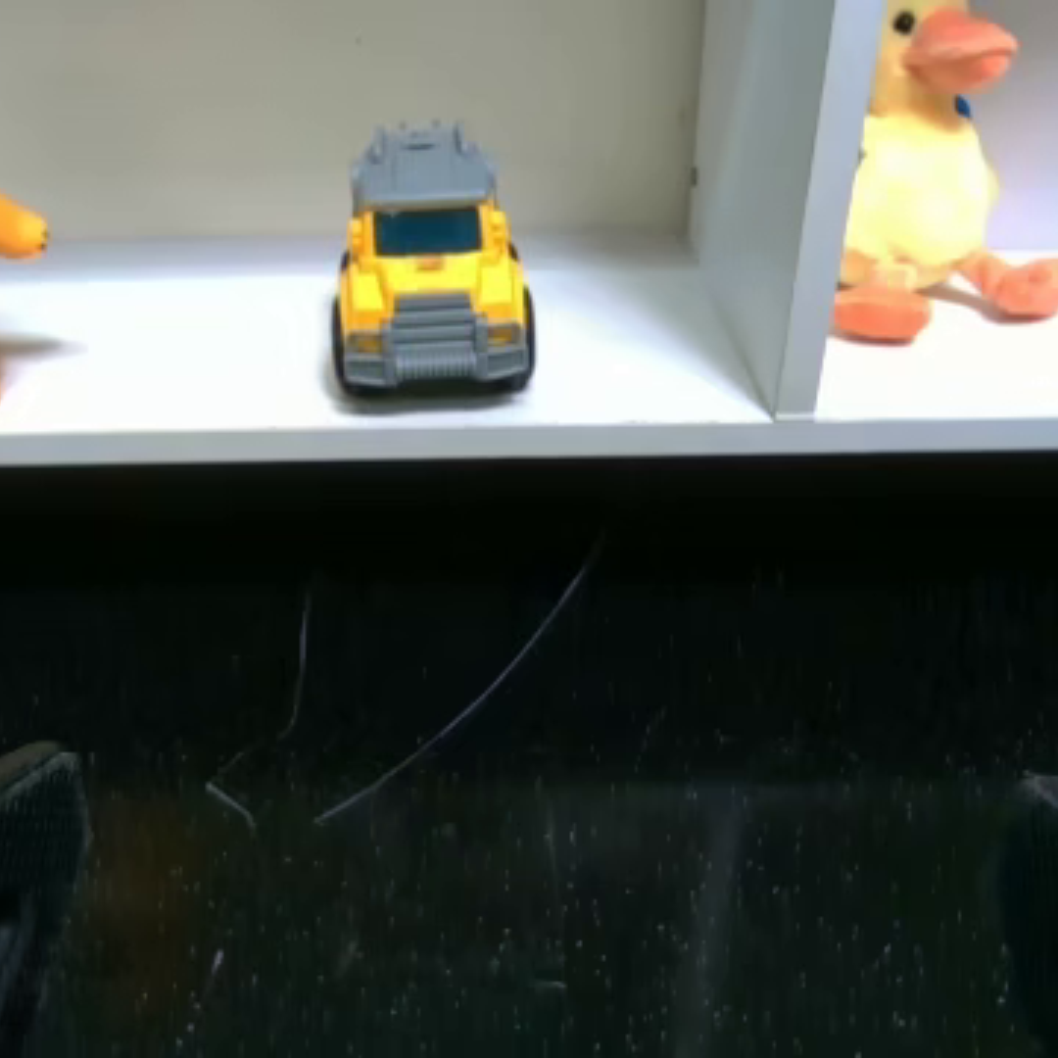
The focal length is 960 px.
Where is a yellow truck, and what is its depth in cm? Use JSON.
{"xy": [436, 324], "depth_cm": 28.2}
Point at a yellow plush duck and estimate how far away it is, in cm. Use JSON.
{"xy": [927, 189], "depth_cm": 33.4}
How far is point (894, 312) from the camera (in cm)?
32.8
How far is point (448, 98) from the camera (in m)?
0.423
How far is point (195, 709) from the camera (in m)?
0.331
